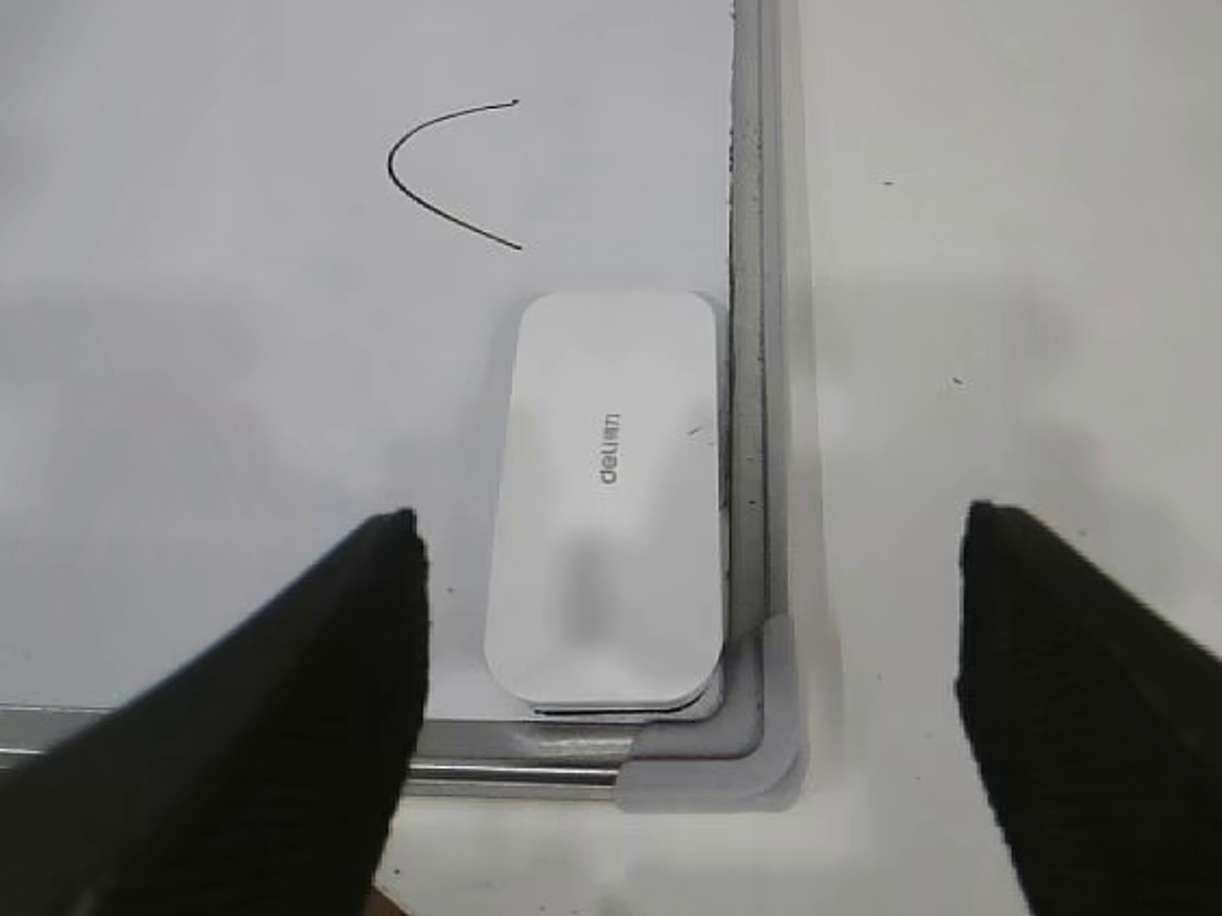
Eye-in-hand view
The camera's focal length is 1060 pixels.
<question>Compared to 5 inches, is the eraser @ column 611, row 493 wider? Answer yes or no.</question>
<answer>no</answer>
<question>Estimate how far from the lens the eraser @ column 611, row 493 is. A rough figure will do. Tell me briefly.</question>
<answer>Approximately 11 inches.</answer>
